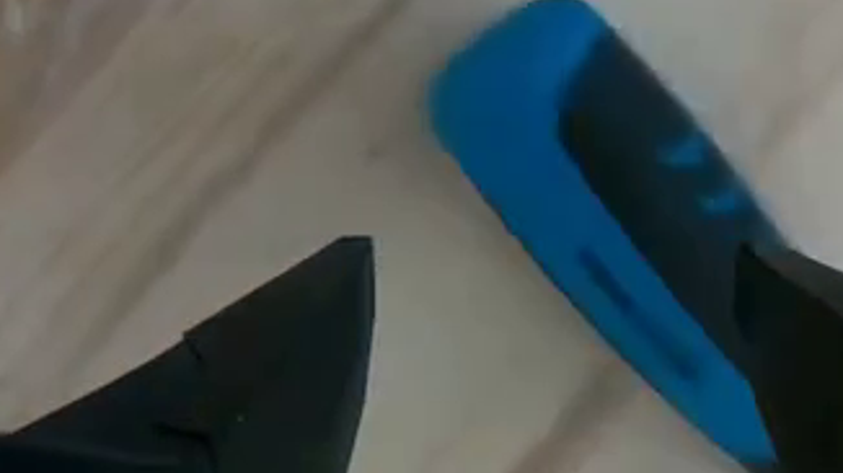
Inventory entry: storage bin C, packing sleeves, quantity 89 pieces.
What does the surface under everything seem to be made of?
It looks like wood or a wood-patterned laminate.
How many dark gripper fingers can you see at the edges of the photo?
There are two dark gripper fingers.
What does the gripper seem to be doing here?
It seems to be reaching to pick up an object from the surface.
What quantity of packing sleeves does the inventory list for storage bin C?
The inventory lists 89 pieces.
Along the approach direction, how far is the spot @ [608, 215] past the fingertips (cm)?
1.0
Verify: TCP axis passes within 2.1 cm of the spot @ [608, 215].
yes
